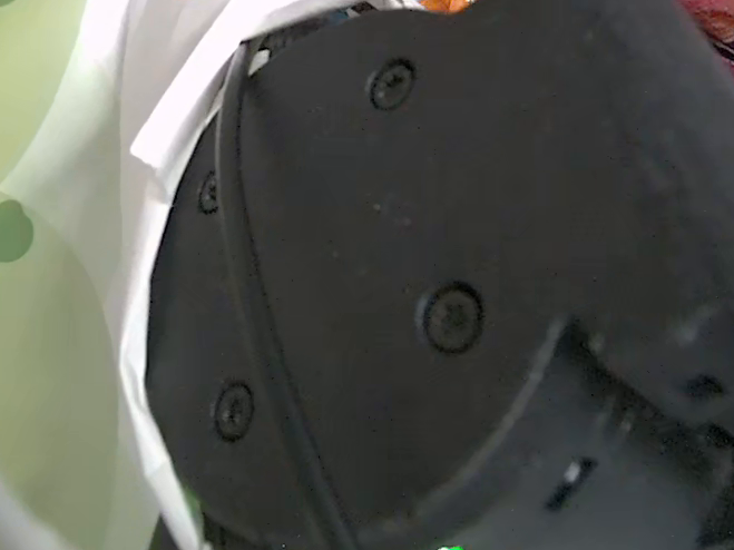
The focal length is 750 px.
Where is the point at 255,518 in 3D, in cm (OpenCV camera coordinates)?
(-1.3, 2.4, 8.4)

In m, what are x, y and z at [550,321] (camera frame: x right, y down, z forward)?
(0.015, 0.003, 0.072)

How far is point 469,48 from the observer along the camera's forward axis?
8.3 centimetres

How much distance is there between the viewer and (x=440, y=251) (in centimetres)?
7.9

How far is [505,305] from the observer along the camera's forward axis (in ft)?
0.24

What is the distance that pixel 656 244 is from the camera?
0.07 metres

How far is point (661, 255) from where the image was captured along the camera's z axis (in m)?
0.07

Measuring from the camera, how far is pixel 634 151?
7.1 cm

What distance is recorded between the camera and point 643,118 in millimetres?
72

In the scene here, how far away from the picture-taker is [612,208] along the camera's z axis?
71mm

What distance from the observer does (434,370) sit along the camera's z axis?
3.02 inches
